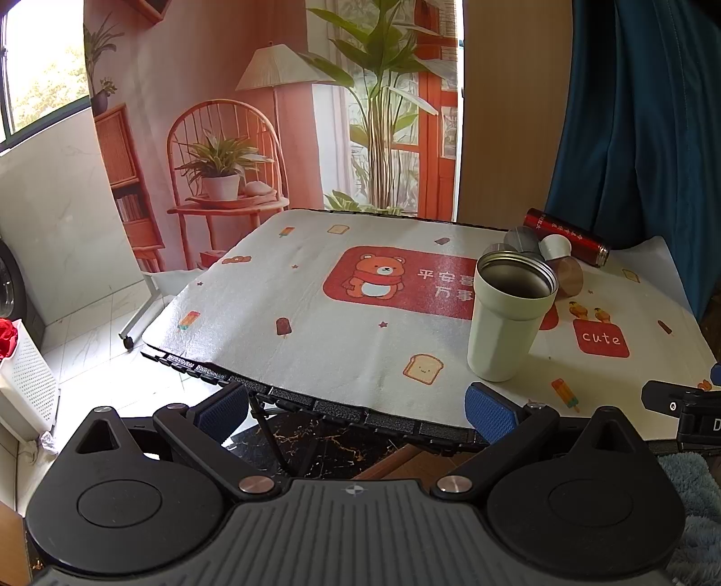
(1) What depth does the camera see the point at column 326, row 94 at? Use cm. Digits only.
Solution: 75.4
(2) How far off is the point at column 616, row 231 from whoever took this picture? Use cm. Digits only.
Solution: 53.9
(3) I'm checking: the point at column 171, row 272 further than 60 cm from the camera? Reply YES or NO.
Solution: YES
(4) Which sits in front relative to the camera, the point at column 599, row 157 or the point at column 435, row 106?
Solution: point at column 599, row 157
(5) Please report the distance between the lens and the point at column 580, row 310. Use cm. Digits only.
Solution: 45.5
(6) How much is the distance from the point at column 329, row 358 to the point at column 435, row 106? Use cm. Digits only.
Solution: 68.4
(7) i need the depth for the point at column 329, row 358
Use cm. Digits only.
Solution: 41.3
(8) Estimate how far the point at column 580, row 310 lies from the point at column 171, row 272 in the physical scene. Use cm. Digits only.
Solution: 134.4
